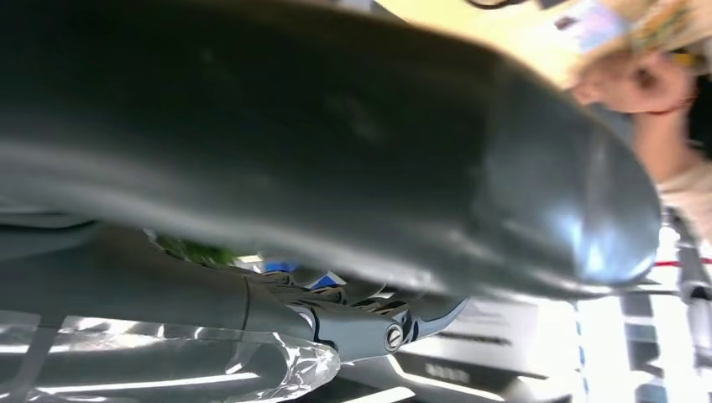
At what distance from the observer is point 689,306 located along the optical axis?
1331mm

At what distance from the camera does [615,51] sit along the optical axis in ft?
1.390
